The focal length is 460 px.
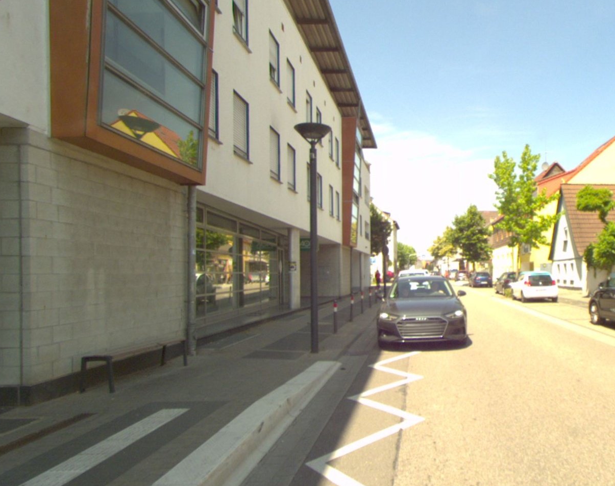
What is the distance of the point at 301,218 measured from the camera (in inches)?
673

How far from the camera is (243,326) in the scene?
12.5 m

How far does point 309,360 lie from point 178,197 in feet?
12.2

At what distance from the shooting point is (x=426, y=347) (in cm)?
937

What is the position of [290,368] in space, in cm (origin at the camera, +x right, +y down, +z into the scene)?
(-20, 217, 815)

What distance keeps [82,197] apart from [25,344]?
6.27ft

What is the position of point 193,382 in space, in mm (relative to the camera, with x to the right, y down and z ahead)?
(-1544, 2060, 7308)

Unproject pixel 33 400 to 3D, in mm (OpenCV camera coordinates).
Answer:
(-2858, 1757, 5890)

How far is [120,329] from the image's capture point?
24.0ft

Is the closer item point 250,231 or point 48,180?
point 48,180

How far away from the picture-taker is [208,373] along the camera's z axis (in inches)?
315

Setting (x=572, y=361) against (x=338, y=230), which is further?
(x=338, y=230)

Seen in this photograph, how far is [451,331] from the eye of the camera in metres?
8.74

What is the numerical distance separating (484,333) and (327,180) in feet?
40.8

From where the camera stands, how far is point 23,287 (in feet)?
19.2

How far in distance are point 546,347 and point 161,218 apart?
7449 millimetres

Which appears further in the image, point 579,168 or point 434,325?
point 579,168

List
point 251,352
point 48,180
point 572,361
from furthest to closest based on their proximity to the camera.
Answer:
1. point 251,352
2. point 572,361
3. point 48,180

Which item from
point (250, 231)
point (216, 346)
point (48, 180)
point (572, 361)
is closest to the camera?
point (48, 180)

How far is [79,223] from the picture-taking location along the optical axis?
6.67 m

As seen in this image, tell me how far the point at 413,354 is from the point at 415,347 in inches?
28.8

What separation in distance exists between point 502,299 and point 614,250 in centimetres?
610

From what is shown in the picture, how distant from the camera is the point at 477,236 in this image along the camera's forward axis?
135ft
